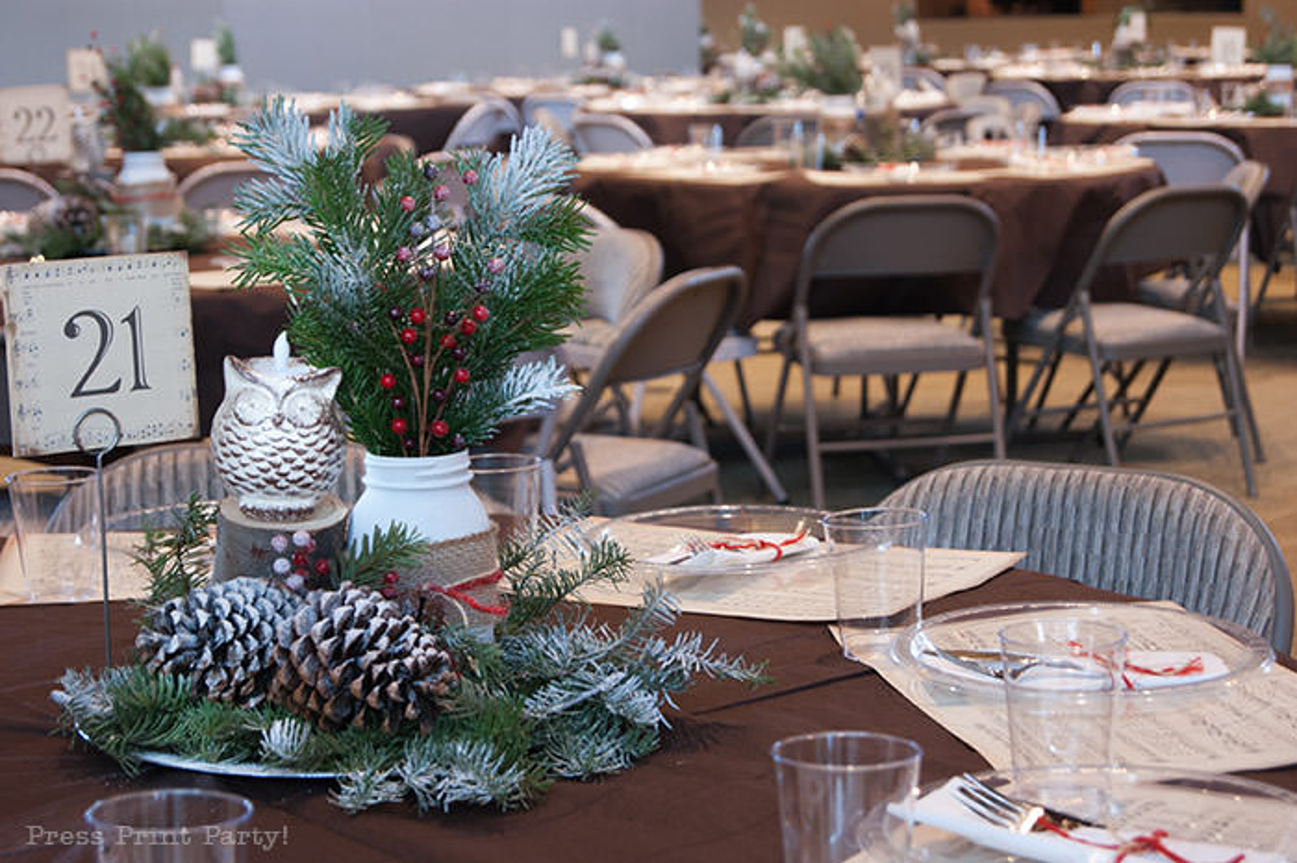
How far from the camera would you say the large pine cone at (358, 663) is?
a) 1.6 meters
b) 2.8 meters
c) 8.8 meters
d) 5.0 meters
a) 1.6 meters
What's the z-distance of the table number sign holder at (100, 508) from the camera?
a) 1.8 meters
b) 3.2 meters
a) 1.8 meters
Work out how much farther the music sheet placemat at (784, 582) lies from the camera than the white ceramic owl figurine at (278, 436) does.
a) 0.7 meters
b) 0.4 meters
b) 0.4 meters
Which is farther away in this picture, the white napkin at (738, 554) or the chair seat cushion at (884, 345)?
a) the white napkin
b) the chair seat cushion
b) the chair seat cushion
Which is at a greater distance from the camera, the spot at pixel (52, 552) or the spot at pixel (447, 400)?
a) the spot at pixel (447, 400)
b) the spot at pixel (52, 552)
b) the spot at pixel (52, 552)
